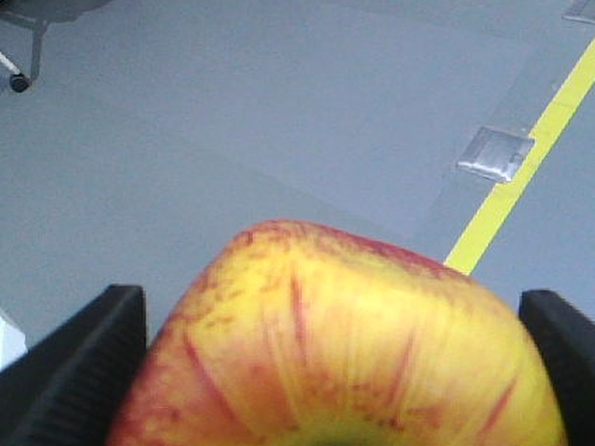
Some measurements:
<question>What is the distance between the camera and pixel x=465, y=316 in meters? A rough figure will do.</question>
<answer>0.1 m</answer>
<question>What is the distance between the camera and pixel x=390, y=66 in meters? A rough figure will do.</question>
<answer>1.7 m</answer>
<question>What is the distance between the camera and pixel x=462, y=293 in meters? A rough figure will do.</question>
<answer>0.1 m</answer>
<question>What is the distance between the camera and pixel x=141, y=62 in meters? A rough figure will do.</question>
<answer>2.1 m</answer>
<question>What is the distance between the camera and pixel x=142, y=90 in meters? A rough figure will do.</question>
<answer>2.0 m</answer>
